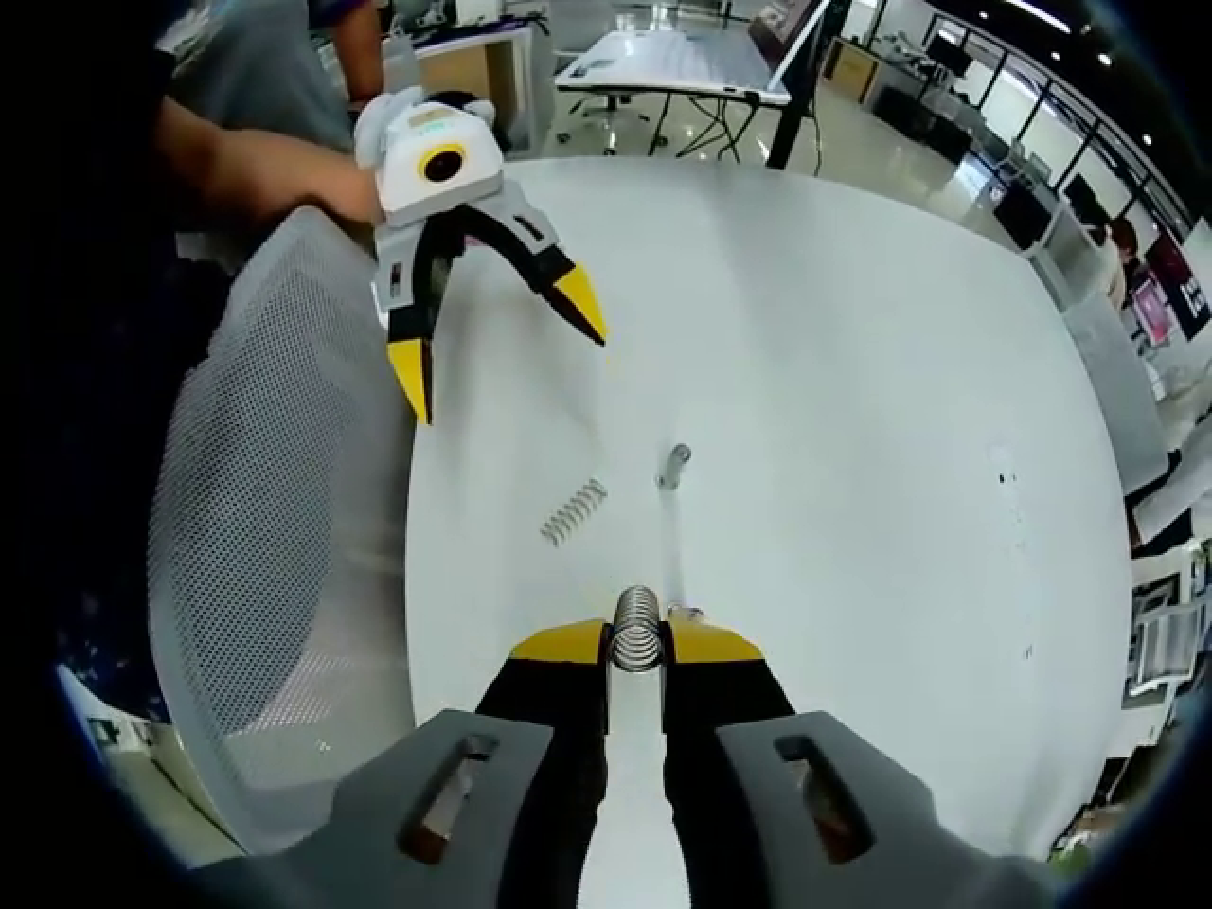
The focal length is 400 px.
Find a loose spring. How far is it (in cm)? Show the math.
Position in the image: (572, 508)
Endpoints: (545, 540), (602, 483)
Apparent span = √((602 - 545)² + (540 - 483)²) = 81 px
Actual span ≈ 5.6 cm
Depth = focal length × actual span / apparent span = 400 × 5.6 / 81 = 27.7 cm
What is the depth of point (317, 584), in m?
0.220
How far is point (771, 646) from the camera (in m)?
0.244
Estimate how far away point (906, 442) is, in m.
0.310
